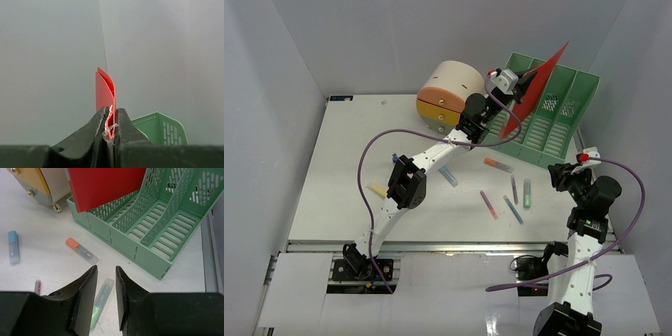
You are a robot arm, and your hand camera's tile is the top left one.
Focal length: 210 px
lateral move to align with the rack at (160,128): Right 97mm
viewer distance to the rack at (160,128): 465mm
